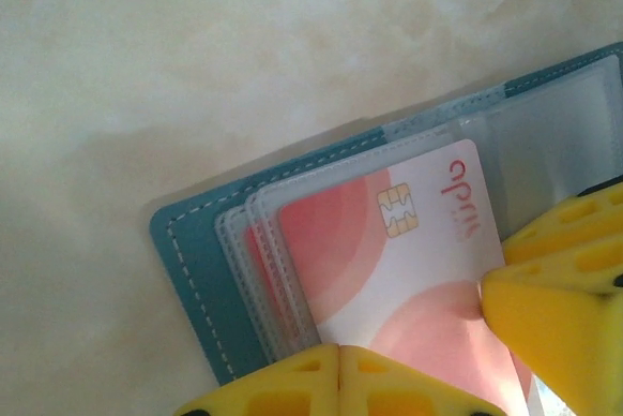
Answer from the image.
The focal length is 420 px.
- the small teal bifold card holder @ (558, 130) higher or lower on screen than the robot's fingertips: higher
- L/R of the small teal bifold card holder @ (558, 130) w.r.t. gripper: right
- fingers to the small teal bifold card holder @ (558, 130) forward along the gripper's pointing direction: 6 centimeters
